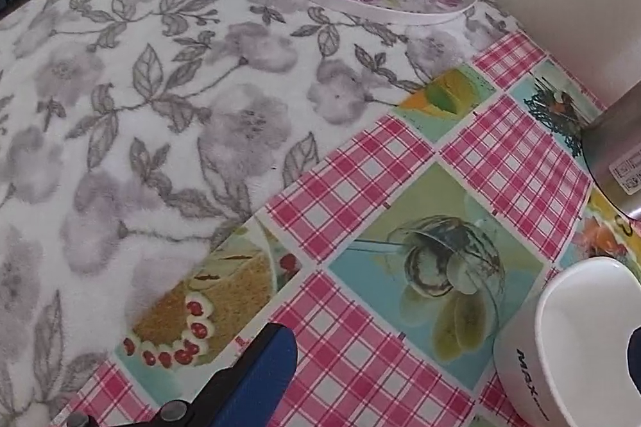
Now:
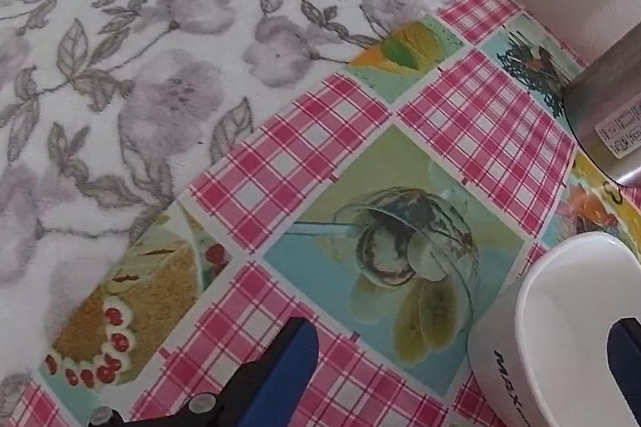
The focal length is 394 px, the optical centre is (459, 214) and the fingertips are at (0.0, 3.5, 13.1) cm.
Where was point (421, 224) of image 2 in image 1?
[458, 246]
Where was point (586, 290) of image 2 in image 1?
[593, 307]
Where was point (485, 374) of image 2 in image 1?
[508, 374]
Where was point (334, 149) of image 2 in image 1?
[387, 180]
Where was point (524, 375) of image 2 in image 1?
[543, 374]
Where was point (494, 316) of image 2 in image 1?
[516, 326]
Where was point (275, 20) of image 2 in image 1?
[333, 63]
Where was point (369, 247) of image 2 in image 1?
[416, 264]
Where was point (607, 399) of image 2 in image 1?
[608, 404]
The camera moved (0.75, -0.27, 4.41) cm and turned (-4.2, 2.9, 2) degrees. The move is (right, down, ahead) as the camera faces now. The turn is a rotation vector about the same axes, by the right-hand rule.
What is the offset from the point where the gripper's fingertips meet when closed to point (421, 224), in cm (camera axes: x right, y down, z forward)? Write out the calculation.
Match in image 1: (458, 246)
Lens distortion: small
With the camera's turn undone = (458, 246) rotated by (4.2, -2.9, -2) degrees = (439, 217)
Shift in x = 439 - 421 = 18 px
Pixels from centre = 439 - 459 = -20 px
Depth = (focal length * move right - pixels from centre * move ahead) / shift = (394 * 0.75 - (-20) * 4.41) / 18 = (295.5 - (-88.2)) / 18 = 383.7 / 18 = 21.3 cm
Right of the camera = (x - centre x) * depth / focal length = (421 - 459) * 21.3 / 394 = -2.1 cm
Down from the camera = (y - centre y) * depth / focal length = (224 - 214) * 21.3 / 394 = 0.5 cm
From the fingertips = (right, down, depth) - fingertips = (-2.1, 0.5, 21.3) - (0.0, 3.5, 13.1) = (-2.1, -3.0, 8.2) cm
Between the fingers? no
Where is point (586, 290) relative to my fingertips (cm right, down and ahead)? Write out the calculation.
Match in image 1: (593, 307)
Lens distortion: too large to triangulate
Estimated depth ~ 22.1 cm
Right of the camera ~ 7.5 cm
Down from the camera ~ 4.5 cm
From the fingertips = (right, down, depth) - fingertips = (7.5, 4.5, 22.1) - (0.0, 3.5, 13.1) = (7.5, 1.0, 9.0) cm
Between the fingers? no
